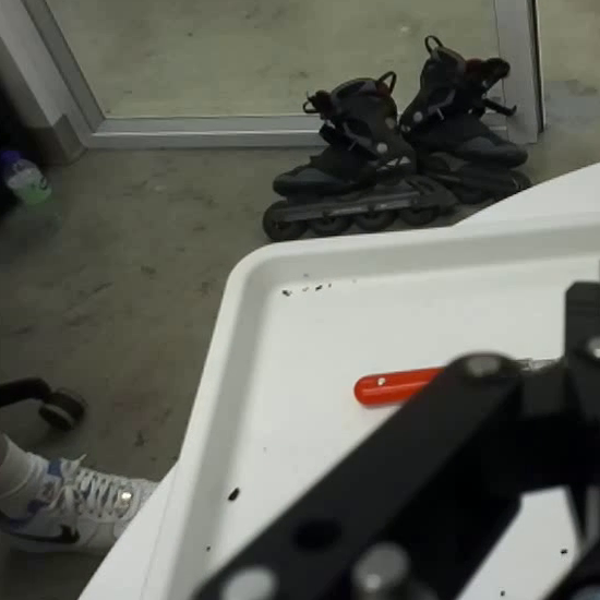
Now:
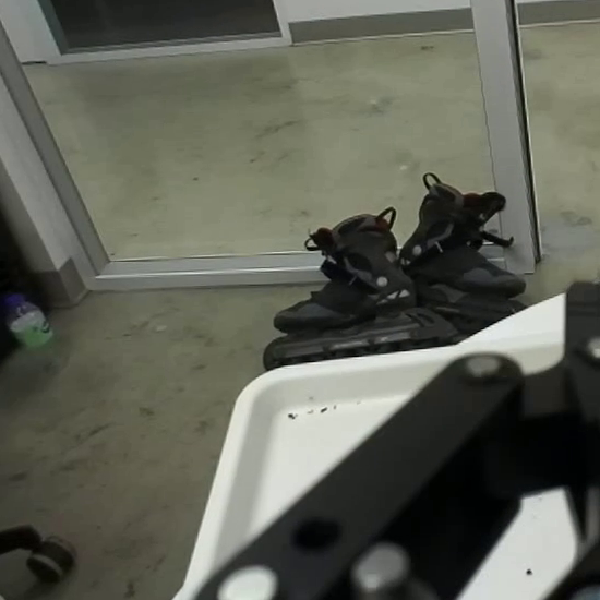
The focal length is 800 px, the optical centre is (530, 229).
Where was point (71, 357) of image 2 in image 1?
[71, 214]
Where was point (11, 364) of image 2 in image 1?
[11, 221]
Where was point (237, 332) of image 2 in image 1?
[236, 194]
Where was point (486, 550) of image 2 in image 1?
on the gripper
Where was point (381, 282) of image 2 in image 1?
[381, 148]
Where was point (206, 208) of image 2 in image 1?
[201, 66]
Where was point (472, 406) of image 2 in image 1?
on the gripper
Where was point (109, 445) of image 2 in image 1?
[113, 302]
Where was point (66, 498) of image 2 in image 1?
[73, 351]
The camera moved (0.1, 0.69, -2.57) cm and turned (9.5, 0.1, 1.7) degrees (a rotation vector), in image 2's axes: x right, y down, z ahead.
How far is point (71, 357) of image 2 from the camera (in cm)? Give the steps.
Same point in image 1: (71, 214)
Lens distortion: small
With the camera's turn undone = (71, 214) rotated by (-9.5, -0.1, -1.7) degrees = (65, 361)
Shift in x = 65 - 71 = -6 px, too small to triangulate
Depth by eye ≈ 177.9 cm
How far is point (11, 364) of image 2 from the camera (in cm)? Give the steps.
Same point in image 1: (11, 221)
Lens distortion: small
With the camera's turn undone = (11, 221) rotated by (-9.5, -0.1, -1.7) degrees = (4, 370)
Shift in x = 4 - 11 = -7 px, too small to triangulate
Depth by eye ≈ 177.4 cm
